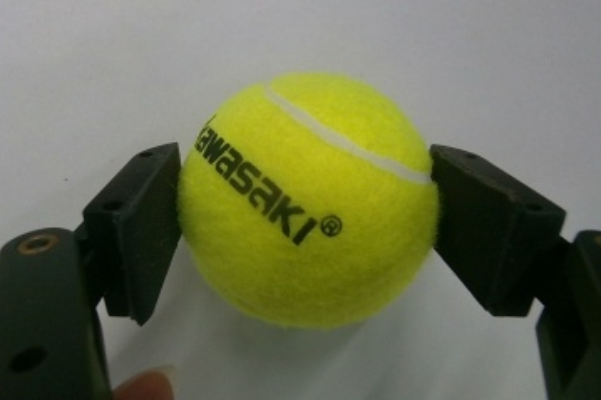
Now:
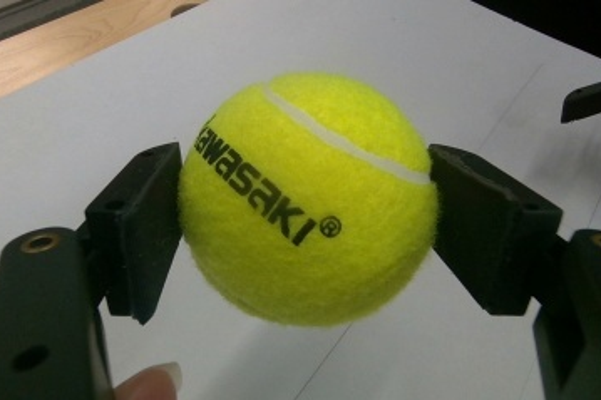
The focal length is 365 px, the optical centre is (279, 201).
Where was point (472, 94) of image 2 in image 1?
out of view
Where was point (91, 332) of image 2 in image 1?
on the gripper
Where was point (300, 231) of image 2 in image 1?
moved
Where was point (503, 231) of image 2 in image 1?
on the gripper
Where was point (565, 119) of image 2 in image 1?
out of view
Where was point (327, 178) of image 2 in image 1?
moved
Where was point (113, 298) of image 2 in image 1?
on the gripper
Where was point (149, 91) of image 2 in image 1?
out of view
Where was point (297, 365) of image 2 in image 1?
out of view
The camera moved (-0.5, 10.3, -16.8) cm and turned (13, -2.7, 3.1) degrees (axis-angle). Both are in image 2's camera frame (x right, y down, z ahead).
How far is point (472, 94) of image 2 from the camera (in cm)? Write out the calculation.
Match in image 1: out of view, so can't triangulate
Depth ≈ 33.8 cm
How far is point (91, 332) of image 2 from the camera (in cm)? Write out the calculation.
Match in image 1: it moves with the camera, so can't triangulate
Depth ≈ 5.6 cm
